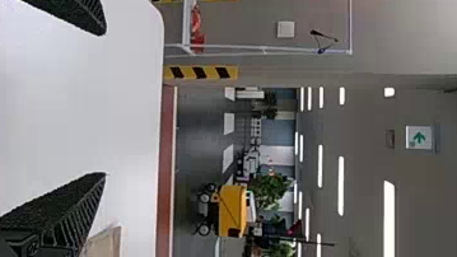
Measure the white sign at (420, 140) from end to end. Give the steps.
Actual size ~ 22.7 cm
Edge pixels: (420, 126), (420, 149)
Apparent size = 149 - 126 = 23 px
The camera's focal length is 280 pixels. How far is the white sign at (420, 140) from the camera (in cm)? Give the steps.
Depth = focal length * actual size / apparent size = 280 * 22.7 / 23 = 276.3 cm
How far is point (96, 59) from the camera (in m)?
0.376
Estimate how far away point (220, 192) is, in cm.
443.3
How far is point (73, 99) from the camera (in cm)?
33.4
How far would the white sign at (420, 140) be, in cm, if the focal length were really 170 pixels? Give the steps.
Depth = focal length * actual size / apparent size = 170 * 22.7 / 23 = 167.8 cm
